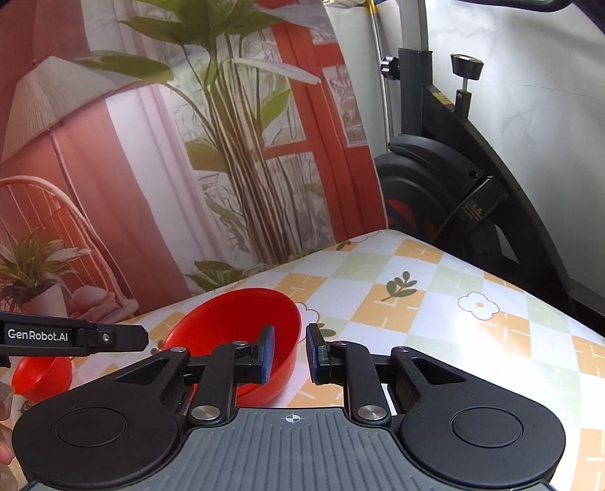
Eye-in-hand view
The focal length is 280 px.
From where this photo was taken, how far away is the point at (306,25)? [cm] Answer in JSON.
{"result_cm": 35.1}
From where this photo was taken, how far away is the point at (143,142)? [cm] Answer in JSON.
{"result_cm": 37.5}
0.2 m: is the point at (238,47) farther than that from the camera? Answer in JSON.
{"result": true}
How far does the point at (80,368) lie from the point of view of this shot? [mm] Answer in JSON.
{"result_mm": 296}
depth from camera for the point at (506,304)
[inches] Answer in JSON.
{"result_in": 8.5}
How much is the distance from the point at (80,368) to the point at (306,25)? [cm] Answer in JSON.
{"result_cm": 63.6}
